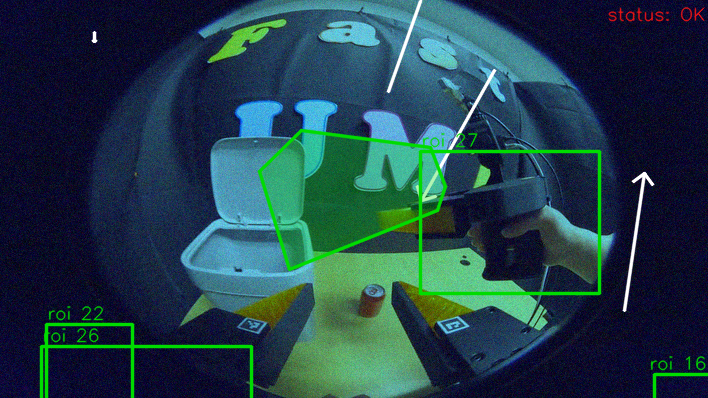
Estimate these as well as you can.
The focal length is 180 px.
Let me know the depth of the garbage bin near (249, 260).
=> about 15.3 inches
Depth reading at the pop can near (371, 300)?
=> about 14.6 inches
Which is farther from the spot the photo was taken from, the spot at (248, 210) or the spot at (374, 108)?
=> the spot at (374, 108)
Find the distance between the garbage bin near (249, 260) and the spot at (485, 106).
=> about 43.9 inches
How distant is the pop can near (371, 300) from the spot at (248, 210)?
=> about 14.8 inches
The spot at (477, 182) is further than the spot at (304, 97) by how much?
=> about 7.6 inches
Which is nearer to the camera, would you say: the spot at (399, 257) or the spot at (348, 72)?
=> the spot at (348, 72)
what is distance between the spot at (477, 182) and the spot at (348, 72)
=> about 28.2 inches
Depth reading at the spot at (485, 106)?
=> about 20.4 inches
